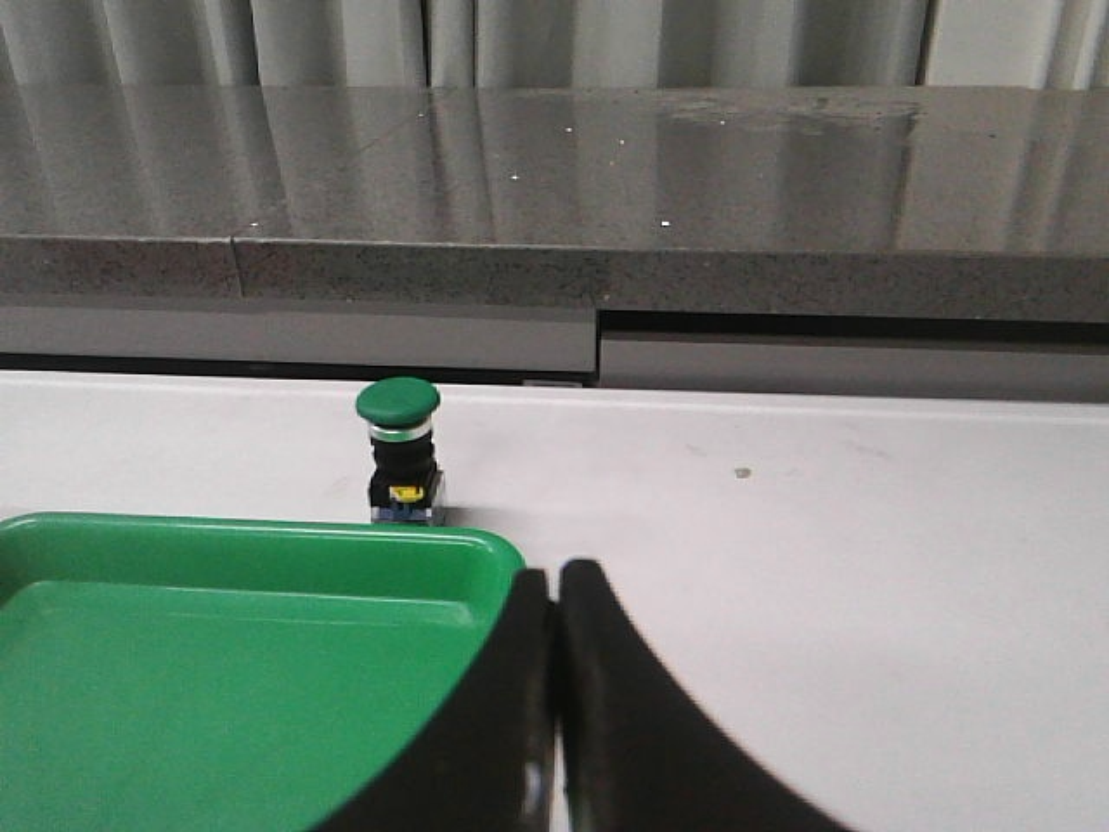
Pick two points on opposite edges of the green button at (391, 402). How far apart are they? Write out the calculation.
Physical size ≈ 3.7 cm
Edge pixels: (356, 402), (439, 402)
Size in pixels = 439 - 356 = 83 px
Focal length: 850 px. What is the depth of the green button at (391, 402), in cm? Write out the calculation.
Depth = focal length * physical size / size in pixels = 850 * 3.7 / 83 = 37.9 cm
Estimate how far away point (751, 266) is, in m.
0.494
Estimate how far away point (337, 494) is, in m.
0.455
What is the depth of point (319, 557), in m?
0.379
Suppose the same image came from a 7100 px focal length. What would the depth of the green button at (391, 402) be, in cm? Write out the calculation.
Depth = focal length * physical size / size in pixels = 7100 * 3.7 / 83 = 316.5 cm
